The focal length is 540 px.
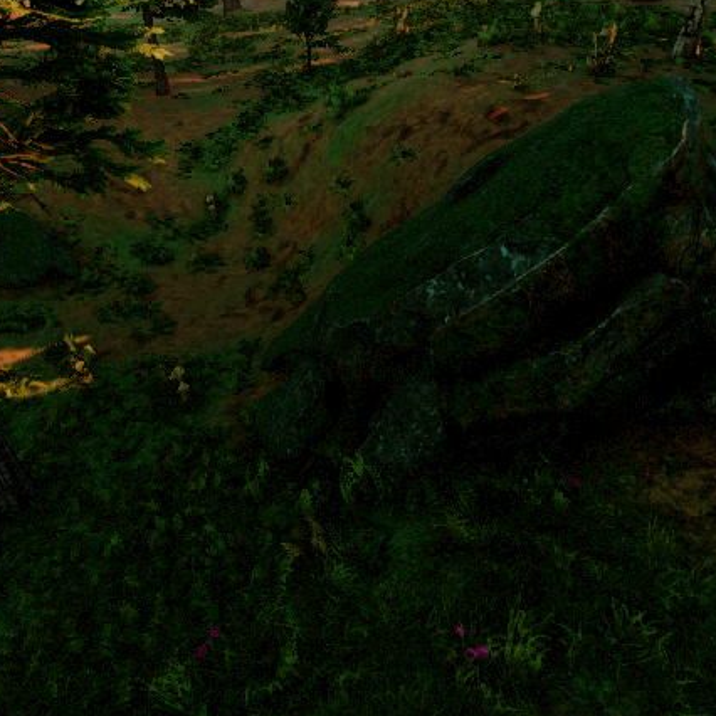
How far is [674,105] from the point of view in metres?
3.37

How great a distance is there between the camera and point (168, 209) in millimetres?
13966

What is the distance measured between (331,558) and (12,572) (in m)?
4.15

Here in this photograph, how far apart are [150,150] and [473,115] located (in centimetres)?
513

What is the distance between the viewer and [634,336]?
3550 mm

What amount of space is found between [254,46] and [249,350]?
19.3 meters

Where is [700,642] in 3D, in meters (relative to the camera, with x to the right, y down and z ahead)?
(1.82, 1.50, 2.87)

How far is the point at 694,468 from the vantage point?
3.58 meters

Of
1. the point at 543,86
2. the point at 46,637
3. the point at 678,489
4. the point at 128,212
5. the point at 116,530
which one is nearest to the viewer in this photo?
the point at 678,489

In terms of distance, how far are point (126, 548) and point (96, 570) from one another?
0.35 meters

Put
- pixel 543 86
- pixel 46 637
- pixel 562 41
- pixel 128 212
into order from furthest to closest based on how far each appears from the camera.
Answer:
pixel 128 212 > pixel 562 41 > pixel 543 86 > pixel 46 637

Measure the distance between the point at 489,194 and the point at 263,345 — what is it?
5.98 m

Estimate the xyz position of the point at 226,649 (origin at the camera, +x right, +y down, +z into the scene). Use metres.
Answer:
(-0.83, 1.86, 3.81)

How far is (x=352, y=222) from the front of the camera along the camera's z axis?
966cm

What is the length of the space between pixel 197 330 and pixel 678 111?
8641mm

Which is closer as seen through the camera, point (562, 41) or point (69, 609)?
point (69, 609)

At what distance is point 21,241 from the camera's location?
11015 millimetres

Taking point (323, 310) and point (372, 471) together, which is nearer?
point (372, 471)

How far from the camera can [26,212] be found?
478 inches

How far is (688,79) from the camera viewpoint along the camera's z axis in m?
8.07

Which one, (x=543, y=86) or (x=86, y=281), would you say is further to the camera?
(x=86, y=281)

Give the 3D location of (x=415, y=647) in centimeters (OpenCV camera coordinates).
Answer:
(38, 177, 352)

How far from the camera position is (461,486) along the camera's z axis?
13.8 feet
